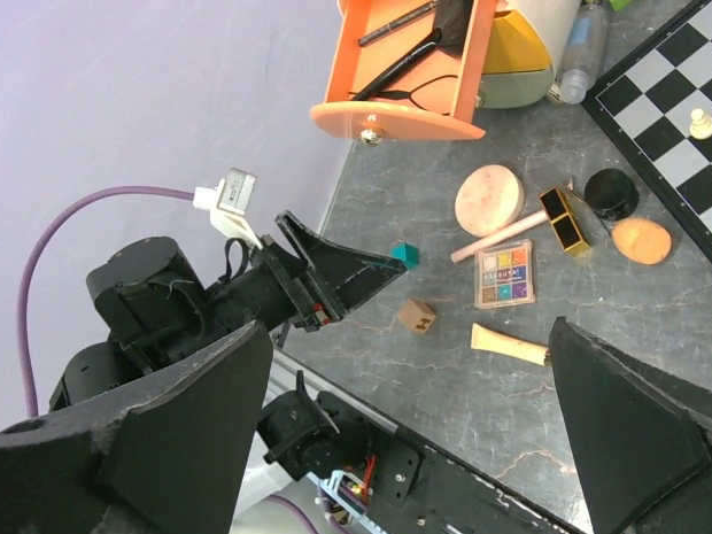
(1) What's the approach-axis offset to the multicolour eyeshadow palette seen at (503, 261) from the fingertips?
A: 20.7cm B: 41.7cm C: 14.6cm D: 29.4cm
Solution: D
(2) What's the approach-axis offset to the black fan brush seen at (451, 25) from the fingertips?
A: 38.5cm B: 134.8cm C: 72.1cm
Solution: A
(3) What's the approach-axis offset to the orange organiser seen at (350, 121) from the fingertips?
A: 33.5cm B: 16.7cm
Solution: A
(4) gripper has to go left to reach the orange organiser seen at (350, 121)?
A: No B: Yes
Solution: B
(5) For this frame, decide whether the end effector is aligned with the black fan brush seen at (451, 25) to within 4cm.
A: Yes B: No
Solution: B
